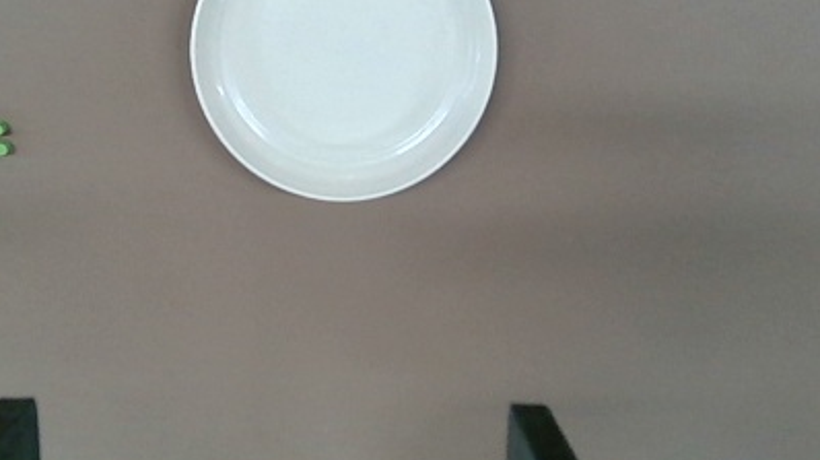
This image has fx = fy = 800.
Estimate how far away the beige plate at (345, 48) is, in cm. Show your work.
True size ≈ 19.9 cm
Opposite edges: (190, 49), (497, 49)
Size in the image = 497 - 190 = 307 px
Distance from the camera = focal length * true size / size in the image = 800 * 19.9 / 307 = 51.9 cm
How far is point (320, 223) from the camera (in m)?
0.57
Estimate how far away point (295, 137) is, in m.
0.55
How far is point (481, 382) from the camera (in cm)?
60.6
